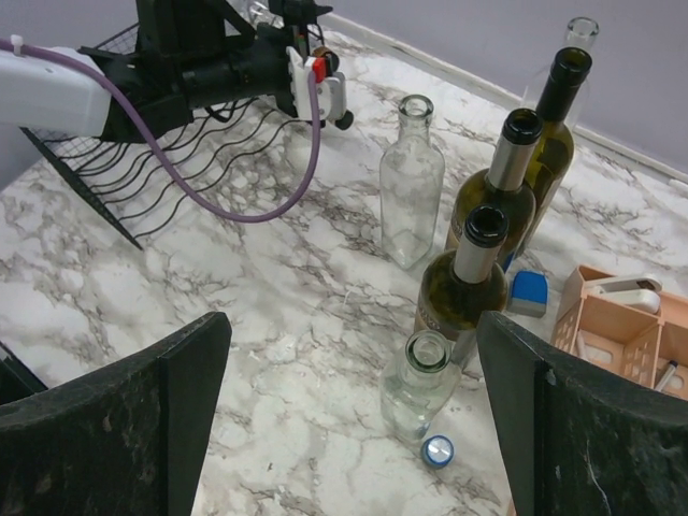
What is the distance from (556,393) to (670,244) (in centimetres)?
64.5

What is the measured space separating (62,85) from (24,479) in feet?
1.311

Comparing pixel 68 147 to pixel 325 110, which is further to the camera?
pixel 68 147

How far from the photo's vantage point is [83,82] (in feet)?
1.280

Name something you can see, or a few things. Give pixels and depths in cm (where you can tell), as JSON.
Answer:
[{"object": "small open clear bottle", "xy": [419, 381]}, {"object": "blue cap", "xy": [436, 450], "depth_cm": 44.8}]

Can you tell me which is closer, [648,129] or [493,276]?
[493,276]

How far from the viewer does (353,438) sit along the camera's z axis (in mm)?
521

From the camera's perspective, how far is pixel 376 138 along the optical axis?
2.350 feet

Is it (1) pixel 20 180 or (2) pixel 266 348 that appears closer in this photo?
(2) pixel 266 348

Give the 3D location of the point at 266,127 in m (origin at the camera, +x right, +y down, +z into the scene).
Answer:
(-0.121, -0.205, 0.743)

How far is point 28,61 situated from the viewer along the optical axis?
36.6 centimetres

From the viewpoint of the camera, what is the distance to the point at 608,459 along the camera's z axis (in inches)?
2.61

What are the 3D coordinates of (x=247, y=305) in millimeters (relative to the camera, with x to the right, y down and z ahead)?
(-122, 61, 607)

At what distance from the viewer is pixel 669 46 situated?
53.9 centimetres

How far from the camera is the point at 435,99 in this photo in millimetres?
744

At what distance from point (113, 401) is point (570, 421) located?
3.19 inches

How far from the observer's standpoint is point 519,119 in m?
0.344

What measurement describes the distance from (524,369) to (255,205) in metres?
0.607
